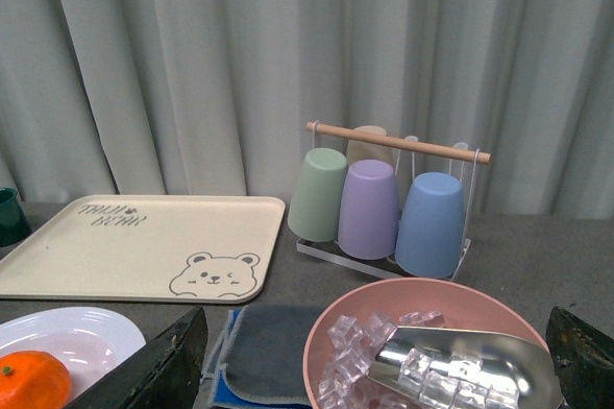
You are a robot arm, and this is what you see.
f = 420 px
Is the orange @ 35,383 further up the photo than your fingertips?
No.
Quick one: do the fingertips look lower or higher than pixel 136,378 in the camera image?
Higher.
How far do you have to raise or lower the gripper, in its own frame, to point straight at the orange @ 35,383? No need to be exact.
23 centimetres down.
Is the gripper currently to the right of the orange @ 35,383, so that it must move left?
Yes
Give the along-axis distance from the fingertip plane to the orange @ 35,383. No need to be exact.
17 centimetres.
